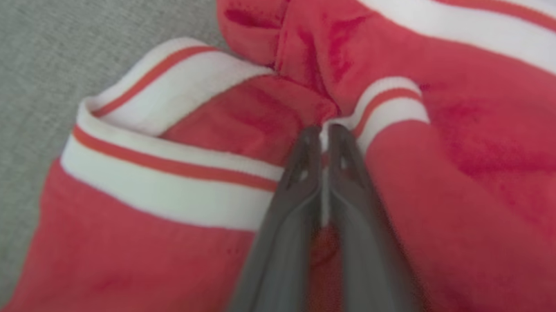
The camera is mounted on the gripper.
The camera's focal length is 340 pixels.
Find the distance between the point at (12,227) and the point at (404,71). (in m) Answer: 0.126 m.
i need the depth for the point at (172,114)
(in m) Answer: 0.101 m.
how far away is the point at (404,71) from the camera in this shot
(in m) Answer: 0.090 m.
